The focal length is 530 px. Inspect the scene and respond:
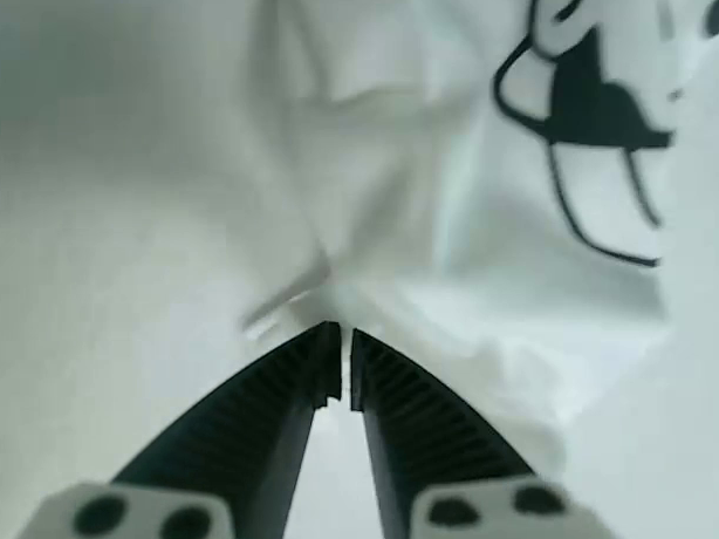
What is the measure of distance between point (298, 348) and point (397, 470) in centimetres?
4.4

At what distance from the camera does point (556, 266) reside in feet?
0.57

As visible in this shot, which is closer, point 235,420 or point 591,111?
point 235,420

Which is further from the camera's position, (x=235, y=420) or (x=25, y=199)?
(x=25, y=199)

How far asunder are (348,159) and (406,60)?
0.105 feet

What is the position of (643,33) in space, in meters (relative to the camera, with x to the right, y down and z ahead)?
(0.085, -0.071, 0.157)

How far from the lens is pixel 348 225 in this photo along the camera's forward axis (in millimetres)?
162

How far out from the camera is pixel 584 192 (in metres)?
0.17

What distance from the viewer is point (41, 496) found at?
182mm

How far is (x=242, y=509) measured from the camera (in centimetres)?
7.8

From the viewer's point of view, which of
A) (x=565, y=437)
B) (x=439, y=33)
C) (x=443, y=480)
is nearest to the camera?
(x=443, y=480)

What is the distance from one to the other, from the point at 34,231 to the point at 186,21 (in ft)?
0.24

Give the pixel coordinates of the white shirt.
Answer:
(451, 196)

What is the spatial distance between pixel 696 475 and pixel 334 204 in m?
0.20

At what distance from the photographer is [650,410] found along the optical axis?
20.8 cm

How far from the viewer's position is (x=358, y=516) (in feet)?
0.67

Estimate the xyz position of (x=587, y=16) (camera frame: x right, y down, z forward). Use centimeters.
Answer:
(6.6, -7.3, 15.3)

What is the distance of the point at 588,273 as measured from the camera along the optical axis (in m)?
0.18
